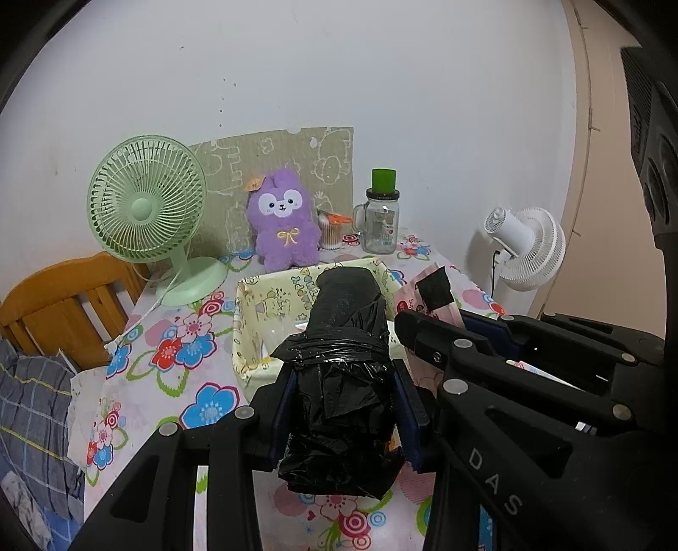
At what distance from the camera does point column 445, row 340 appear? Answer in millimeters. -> ~99 millimetres
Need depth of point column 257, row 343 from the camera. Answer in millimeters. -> ~315 millimetres
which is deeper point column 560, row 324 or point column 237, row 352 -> point column 237, row 352
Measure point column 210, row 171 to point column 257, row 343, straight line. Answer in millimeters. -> ~423 millimetres
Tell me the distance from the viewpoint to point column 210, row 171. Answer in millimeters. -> ~481 millimetres
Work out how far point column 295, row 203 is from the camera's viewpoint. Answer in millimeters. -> ~505 millimetres
